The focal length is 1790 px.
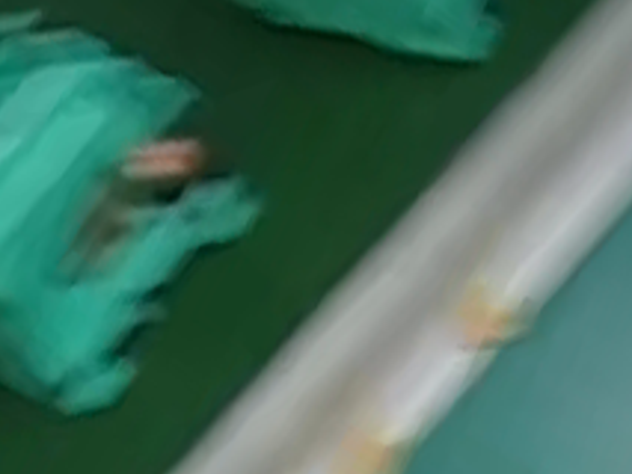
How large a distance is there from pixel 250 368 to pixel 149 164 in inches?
2.44

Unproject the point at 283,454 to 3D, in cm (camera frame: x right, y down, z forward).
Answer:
(-0.8, 5.2, 42.7)

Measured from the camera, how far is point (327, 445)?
0.430 metres

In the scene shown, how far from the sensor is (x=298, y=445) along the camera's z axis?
42.9cm

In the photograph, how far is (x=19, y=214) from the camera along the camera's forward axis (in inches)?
16.72

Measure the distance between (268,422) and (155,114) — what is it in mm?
86

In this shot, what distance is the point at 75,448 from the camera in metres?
0.498

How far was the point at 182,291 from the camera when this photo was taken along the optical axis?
462mm

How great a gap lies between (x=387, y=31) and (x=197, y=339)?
9.9 cm

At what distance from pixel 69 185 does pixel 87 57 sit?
1.63 inches

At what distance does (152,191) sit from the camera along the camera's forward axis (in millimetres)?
449

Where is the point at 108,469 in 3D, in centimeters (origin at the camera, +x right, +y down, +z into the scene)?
(-5.8, 6.5, 49.9)

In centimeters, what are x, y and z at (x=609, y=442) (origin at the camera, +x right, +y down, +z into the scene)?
(10.7, 7.5, 65.4)

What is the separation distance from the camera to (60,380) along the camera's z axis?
437mm

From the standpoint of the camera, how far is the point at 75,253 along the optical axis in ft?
1.422

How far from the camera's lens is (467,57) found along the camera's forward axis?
49.5 centimetres

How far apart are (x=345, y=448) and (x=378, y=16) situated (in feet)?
0.401
